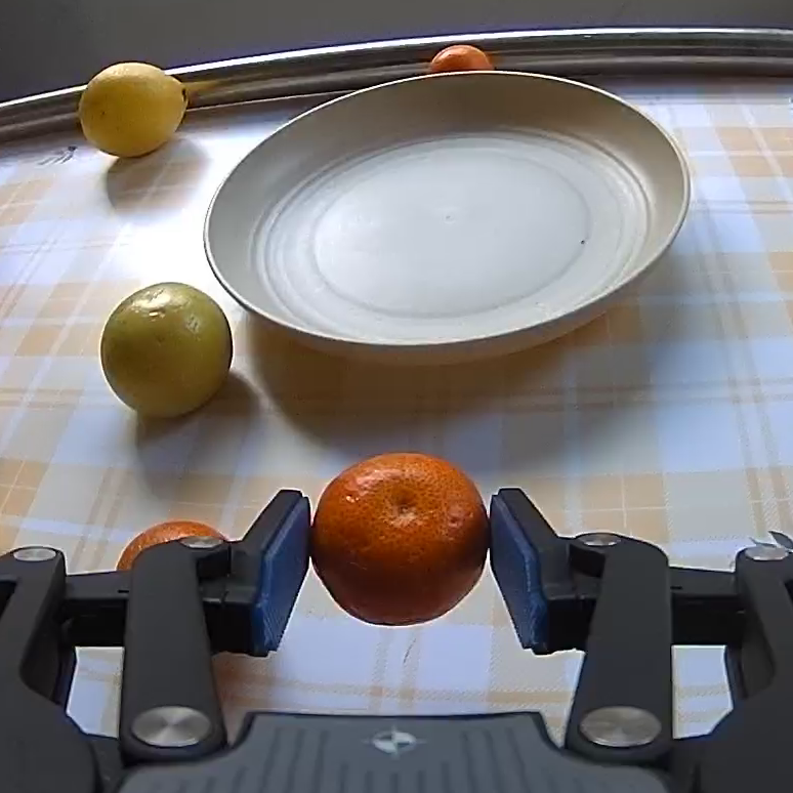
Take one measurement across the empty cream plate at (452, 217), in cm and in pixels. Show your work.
True span: about 18.9 cm
Edges: (204, 247), (692, 188)
Span in the image = sqrt((692 - 204)^2 + (247 - 188)^2) = 492 px
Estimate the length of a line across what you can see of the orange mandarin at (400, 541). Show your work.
True span: about 3.1 cm
Edges: (400, 453), (400, 625)
Span in the image = 625 - 453 = 172 px
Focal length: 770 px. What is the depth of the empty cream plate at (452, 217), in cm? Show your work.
Distance from the camera = focal length * true span / span in the image = 770 * 18.9 / 492 = 29.6 cm
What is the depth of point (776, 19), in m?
1.256
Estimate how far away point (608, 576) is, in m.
0.086
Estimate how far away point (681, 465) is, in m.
0.215
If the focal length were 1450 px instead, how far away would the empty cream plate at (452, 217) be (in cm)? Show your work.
Distance from the camera = focal length * true span / span in the image = 1450 * 18.9 / 492 = 55.7 cm
